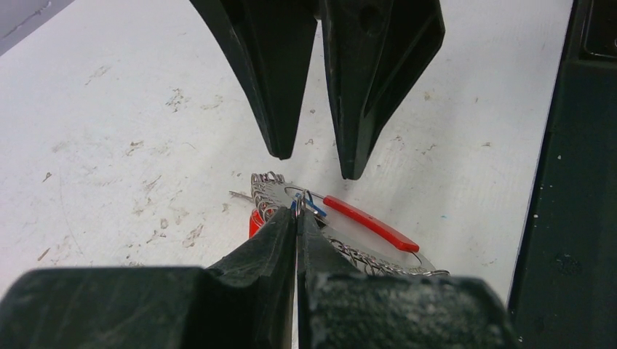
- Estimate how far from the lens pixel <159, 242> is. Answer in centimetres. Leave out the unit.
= 26.2
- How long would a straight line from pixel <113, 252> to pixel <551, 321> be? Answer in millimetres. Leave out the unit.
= 322
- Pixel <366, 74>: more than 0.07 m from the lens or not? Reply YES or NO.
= YES
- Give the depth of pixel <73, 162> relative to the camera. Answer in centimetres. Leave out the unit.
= 32.9
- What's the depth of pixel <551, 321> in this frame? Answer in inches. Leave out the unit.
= 7.5
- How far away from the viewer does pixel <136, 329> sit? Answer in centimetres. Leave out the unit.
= 3.0
